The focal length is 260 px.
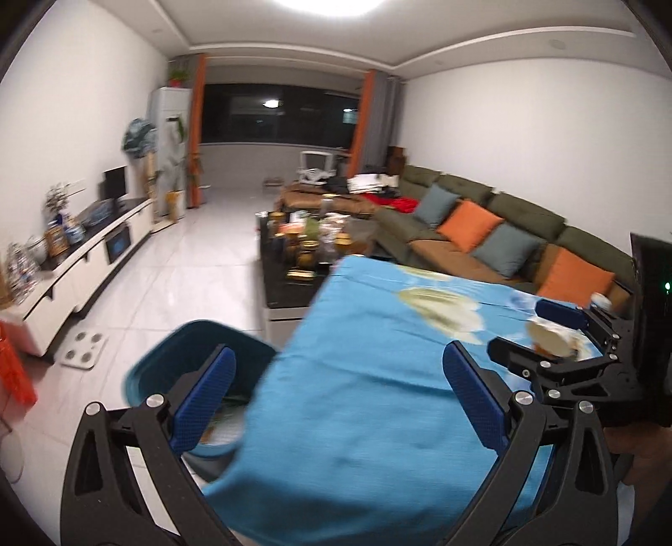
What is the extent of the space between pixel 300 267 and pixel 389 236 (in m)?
1.307

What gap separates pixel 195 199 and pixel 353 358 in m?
4.120

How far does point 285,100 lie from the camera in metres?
3.909

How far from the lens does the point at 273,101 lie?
3.858 m

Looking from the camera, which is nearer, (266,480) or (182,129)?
(266,480)

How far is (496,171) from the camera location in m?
2.105

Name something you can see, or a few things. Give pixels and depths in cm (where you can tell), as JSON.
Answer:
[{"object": "teal trash bin", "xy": [168, 366], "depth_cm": 33.0}, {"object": "green sofa", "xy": [526, 214], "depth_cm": 162.4}, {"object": "white TV cabinet", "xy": [84, 261]}, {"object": "dark coffee table", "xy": [285, 295], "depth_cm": 102.8}, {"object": "blue cloth", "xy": [370, 378], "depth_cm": 26.1}, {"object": "white scale", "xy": [84, 355]}]

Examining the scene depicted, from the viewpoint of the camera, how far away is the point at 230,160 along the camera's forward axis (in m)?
4.218

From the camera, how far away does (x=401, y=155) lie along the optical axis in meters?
3.762

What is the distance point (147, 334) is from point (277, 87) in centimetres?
452.0

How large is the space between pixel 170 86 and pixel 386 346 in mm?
4175

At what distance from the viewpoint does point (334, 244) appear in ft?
3.844

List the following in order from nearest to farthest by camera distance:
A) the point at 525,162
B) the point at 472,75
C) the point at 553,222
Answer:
the point at 553,222
the point at 525,162
the point at 472,75

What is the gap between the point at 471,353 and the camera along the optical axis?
1.042 ft

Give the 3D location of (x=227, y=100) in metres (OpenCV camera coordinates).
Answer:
(-1.962, -3.128, 3.605)

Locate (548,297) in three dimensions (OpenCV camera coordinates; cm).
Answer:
(130.2, 14.7, 117.6)

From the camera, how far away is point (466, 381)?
3.25 inches

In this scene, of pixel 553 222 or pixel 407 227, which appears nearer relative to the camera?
pixel 553 222
